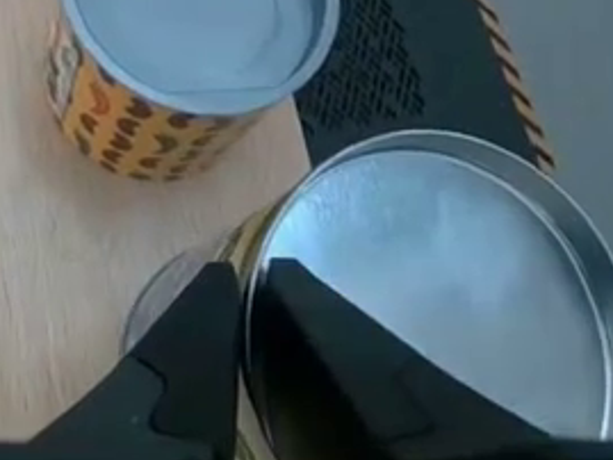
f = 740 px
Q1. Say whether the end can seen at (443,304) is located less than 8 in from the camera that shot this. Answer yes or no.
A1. yes

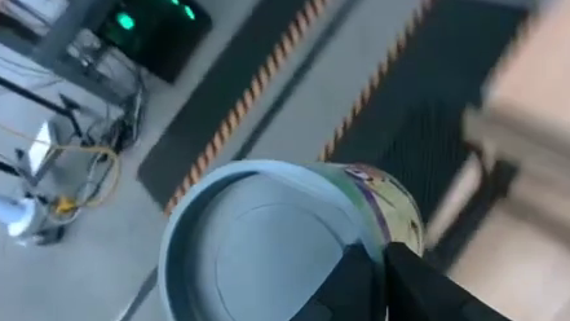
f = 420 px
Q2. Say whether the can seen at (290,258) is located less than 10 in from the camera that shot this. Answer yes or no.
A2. yes

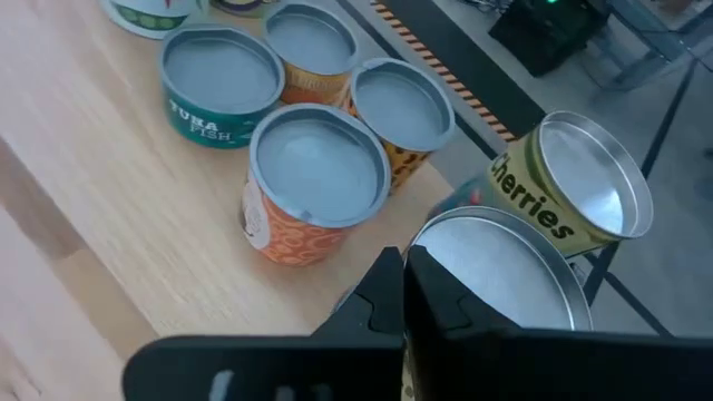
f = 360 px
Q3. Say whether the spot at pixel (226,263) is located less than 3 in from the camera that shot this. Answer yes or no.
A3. no

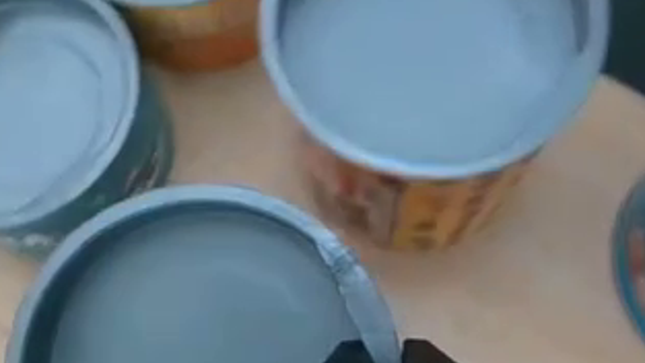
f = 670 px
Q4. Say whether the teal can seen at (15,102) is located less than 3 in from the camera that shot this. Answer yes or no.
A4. no

